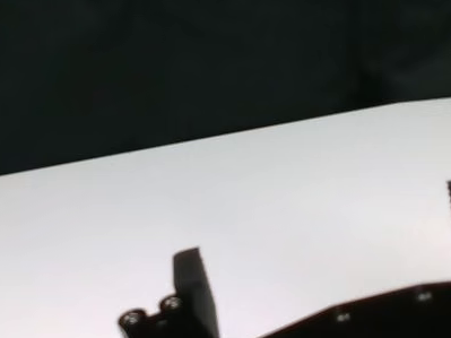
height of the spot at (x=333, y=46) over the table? 5.9 centimeters
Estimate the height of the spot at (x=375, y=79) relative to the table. 1.8 centimeters
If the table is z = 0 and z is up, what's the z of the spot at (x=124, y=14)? 12.1 centimeters
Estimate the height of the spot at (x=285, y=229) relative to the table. 0.0 centimeters
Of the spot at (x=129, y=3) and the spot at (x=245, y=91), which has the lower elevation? The spot at (x=245, y=91)
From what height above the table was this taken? 20.0 centimeters
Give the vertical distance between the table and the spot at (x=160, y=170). 0.0 centimeters
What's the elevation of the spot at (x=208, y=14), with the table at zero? 10.8 centimeters
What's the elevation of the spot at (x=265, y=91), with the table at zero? 3.2 centimeters
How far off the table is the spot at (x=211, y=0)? 11.9 centimeters
